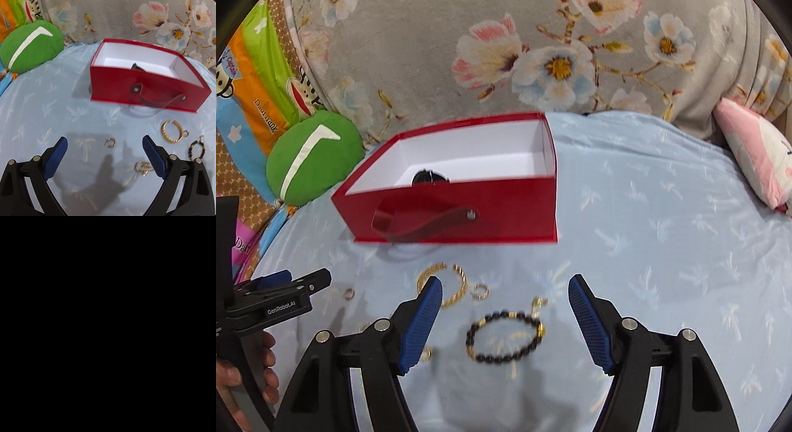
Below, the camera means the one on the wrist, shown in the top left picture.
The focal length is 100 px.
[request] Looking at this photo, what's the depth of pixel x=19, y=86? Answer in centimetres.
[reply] 27.9
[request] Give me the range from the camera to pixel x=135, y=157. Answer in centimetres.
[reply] 16.5
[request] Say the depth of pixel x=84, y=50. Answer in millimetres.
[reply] 389
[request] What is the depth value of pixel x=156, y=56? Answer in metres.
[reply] 0.351
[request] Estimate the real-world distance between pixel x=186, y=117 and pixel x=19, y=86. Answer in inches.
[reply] 22.6
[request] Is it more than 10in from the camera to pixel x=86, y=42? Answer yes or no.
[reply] Yes.
